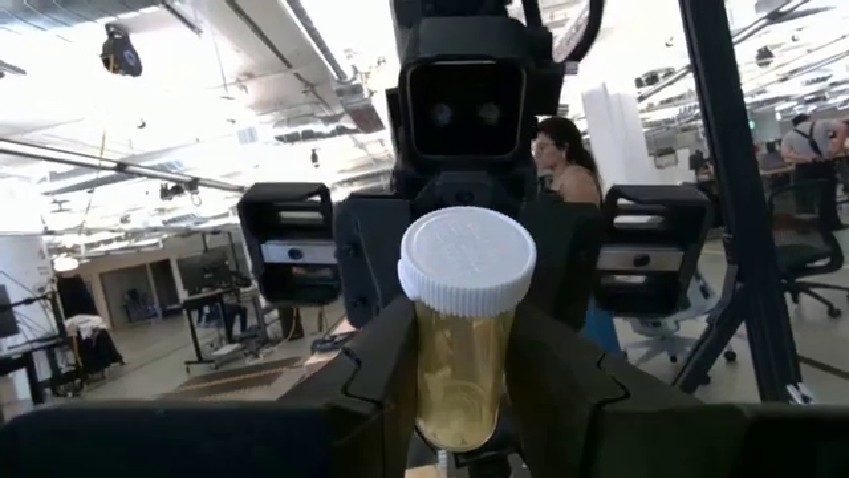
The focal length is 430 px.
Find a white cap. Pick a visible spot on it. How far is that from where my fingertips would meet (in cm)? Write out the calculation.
Where the fingertips would meet: pixel (467, 318), depth ≈ 11.0 cm
White cap: pixel (467, 263), depth ≈ 8.8 cm
Ahead = object depth − fingertip depth = 8.8 − 11.0 = -2.2 cm
Right of the fingertips ≈ -0.2 cm
Down from the fingertips ≈ -1.5 cm
Straight-line distance = √(ahead² + right² + down²) = √((-2.2)² + (-0.2)² + (-1.5)²) = 2.7 cm
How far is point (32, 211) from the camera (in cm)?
426.3
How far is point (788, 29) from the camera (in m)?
4.241
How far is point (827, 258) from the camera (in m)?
3.174
